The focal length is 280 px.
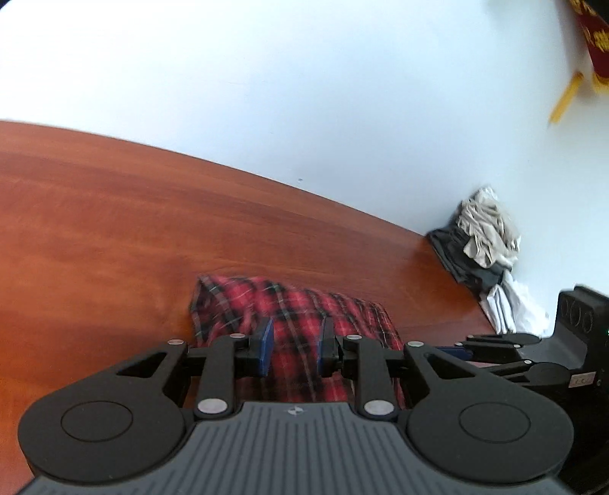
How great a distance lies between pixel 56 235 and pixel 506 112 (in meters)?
1.00

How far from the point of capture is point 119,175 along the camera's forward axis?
0.30 metres

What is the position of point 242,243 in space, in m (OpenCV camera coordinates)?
(-0.074, -0.016, 0.353)

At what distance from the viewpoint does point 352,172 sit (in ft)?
1.95

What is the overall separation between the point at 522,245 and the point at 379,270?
72.9 centimetres

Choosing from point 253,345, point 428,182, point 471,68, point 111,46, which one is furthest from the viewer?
point 428,182

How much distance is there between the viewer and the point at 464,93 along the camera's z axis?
52.4 cm

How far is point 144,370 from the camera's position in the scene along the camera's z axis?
74 mm

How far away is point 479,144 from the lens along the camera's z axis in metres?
0.66

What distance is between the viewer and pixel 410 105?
1.682 feet

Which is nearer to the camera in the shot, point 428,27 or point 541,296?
point 428,27

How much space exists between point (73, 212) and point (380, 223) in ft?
2.17

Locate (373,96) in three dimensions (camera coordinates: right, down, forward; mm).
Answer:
(135, -301, 473)

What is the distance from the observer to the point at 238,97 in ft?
1.28

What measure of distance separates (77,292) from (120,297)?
0.04m

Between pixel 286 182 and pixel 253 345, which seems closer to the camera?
pixel 253 345

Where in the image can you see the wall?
(304, 95)

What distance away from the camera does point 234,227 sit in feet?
1.20
